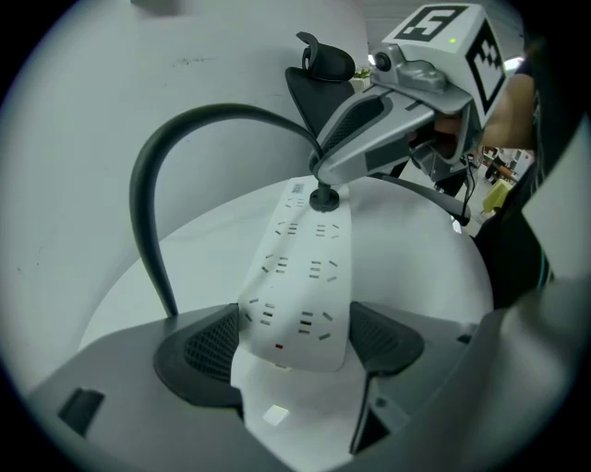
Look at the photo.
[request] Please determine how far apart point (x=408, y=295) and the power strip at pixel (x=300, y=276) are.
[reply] That's roughly 109mm.
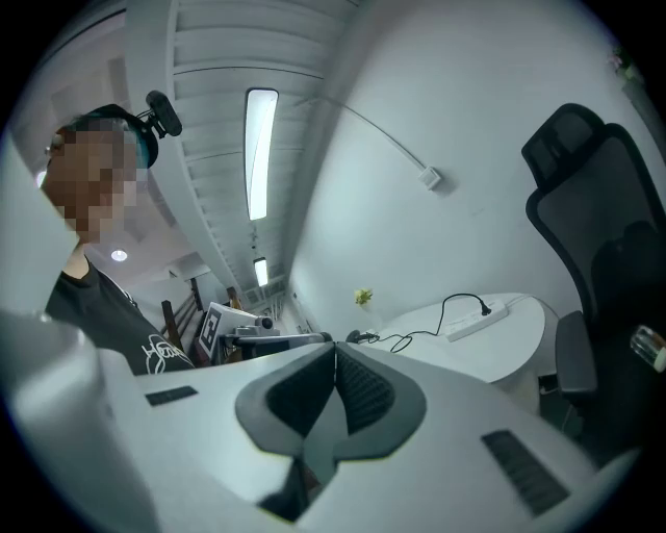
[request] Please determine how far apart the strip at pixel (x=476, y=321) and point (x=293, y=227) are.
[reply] That's roughly 2532mm.
